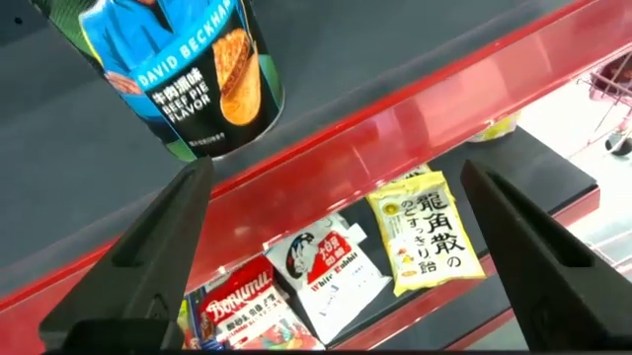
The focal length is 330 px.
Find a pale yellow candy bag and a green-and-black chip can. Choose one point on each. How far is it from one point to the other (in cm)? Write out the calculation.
Pale yellow candy bag: at (425, 242), depth ≈ 51.3 cm
Green-and-black chip can: at (188, 68), depth ≈ 11.3 cm
Gap across the image ≈ 25.1 cm
Depth gap = 51.3 - 11.3 = 40.0 cm
Distance = sqrt(gap across the image^2 + depth gap^2) = sqrt(25.1^2 + 40.0^2) = 47.2 cm
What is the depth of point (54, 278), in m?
0.13
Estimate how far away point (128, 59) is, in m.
0.11
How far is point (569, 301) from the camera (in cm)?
7.5
